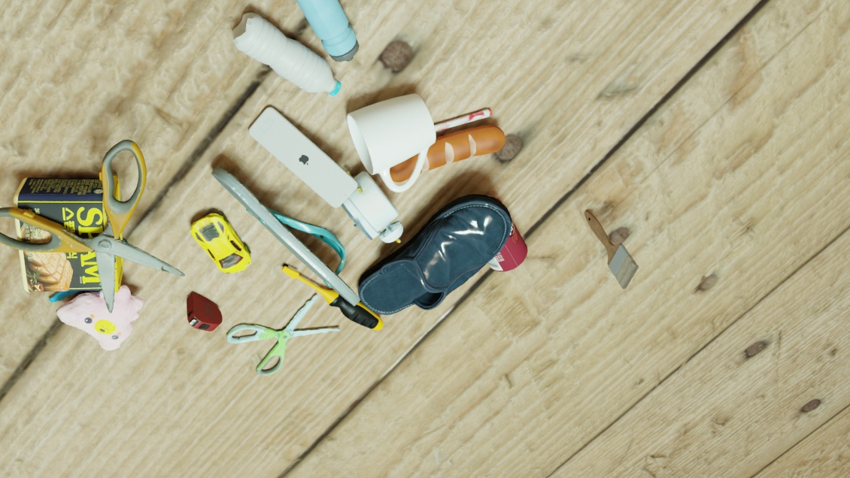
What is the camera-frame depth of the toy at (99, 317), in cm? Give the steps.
Opposite edges: (74, 297), (130, 334)
Physical size parallel to the image plane: about 8.8 cm
Size in the image = sqrt((130 - 74)^2 + (334 - 297)^2) = 67 px
Focal length: about 690 px
Depth = focal length * physical size / size in the image = 690 * 8.8 / 67 = 90.6 cm
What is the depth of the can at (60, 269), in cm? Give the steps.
Opposite edges: (60, 177), (60, 292)
Physical size parallel to the image plane: about 13.6 cm
Size in the image = 292 - 177 = 115 px
Depth = focal length * physical size / size in the image = 690 * 13.6 / 115 = 81.6 cm
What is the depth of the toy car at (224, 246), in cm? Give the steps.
Opposite edges: (201, 217), (243, 270)
Physical size parallel to the image plane: about 8.9 cm
Size in the image = sqrt((243 - 201)^2 + (270 - 217)^2) = 68 px
Depth = focal length * physical size / size in the image = 690 * 8.9 / 68 = 90.3 cm
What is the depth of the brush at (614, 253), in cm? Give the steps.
Opposite edges: (587, 209), (631, 280)
Physical size parallel to the image plane: about 12.2 cm
Size in the image = sqrt((631 - 587)^2 + (280 - 209)^2) = 84 px
Depth = focal length * physical size / size in the image = 690 * 12.2 / 84 = 100.2 cm
